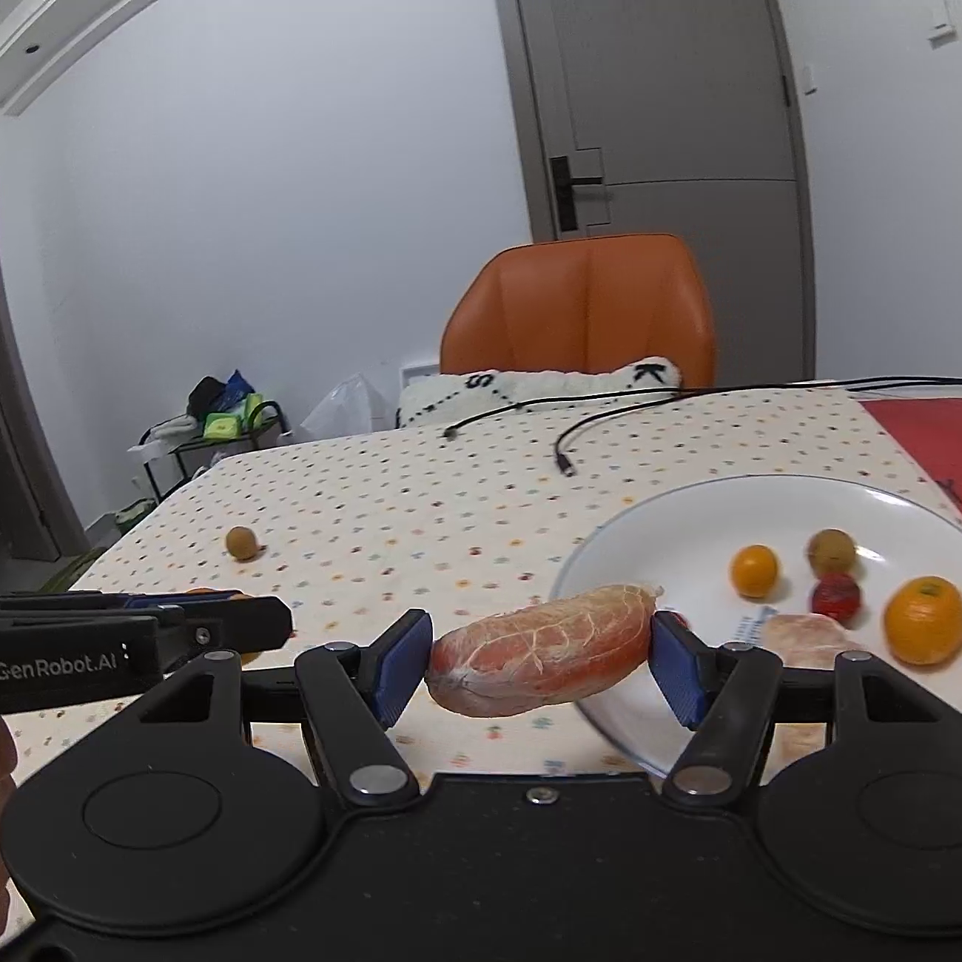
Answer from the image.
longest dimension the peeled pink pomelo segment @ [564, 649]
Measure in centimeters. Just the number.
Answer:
5.5
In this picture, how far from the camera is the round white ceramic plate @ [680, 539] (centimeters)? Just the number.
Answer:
28.2
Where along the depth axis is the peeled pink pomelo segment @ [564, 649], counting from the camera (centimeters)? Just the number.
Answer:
12.2
